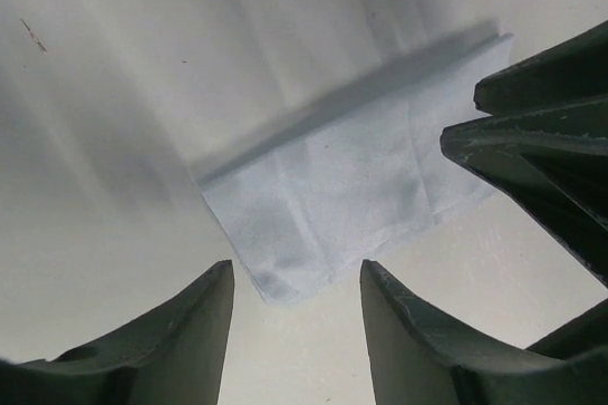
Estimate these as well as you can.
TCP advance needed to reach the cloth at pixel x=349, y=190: 4.1 cm
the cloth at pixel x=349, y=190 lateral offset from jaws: Right by 2.3 cm
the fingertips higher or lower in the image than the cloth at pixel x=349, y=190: Lower
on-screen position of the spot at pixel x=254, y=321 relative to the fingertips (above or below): Below
